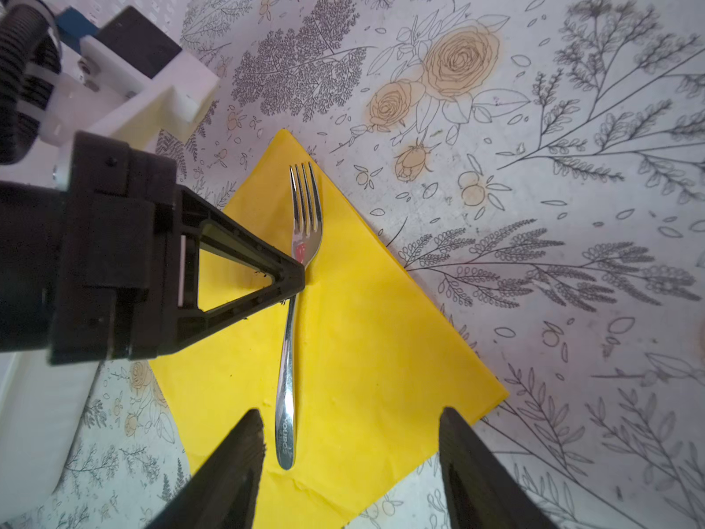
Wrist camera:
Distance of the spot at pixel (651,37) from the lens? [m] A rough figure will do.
0.12 m
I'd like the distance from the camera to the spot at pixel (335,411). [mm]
161 mm
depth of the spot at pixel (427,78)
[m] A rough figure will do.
0.17 m
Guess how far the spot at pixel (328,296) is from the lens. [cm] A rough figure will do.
17 cm
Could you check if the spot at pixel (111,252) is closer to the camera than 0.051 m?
no
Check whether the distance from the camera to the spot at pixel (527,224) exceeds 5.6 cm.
yes
